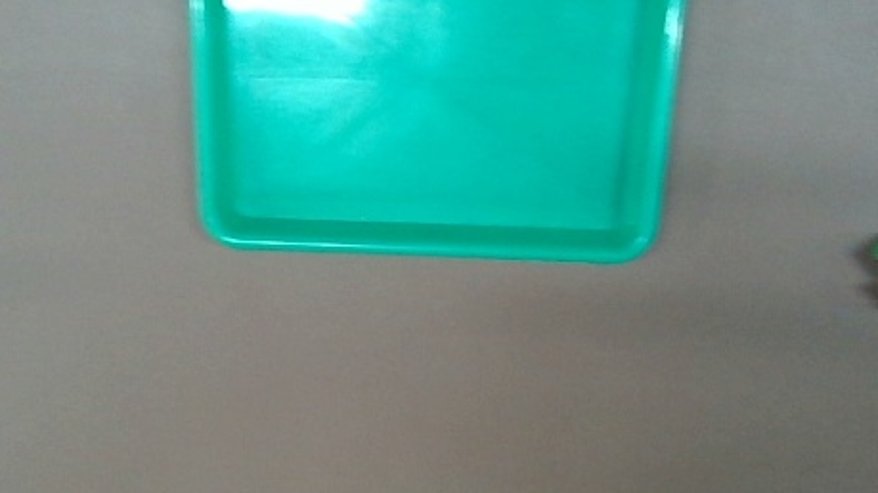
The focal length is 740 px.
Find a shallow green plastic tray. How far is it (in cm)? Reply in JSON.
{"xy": [437, 64], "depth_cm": 53.6}
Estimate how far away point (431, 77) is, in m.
0.539
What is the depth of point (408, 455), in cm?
63.1
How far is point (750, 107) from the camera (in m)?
0.531
